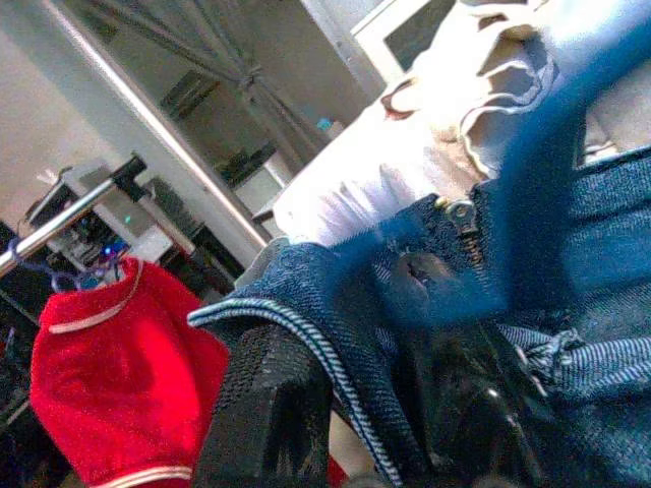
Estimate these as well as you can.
Seen from the camera, point <77, 217> lies at a depth of 57.8 centimetres.
The segment joining point <370, 57> and point <520, 97> has a length of 104.6 centimetres.
The Euclidean distance from point <341, 137> to point <48, 359> measures 52.9 centimetres.
Ranking point <189, 346> and point <520, 97> by depth, the farther comes out as point <189, 346>.
The direct distance between point <100, 292> and point <189, 346> works out to 15.6 centimetres.
Looking through the camera, point <341, 137> is about 71.1 centimetres away.
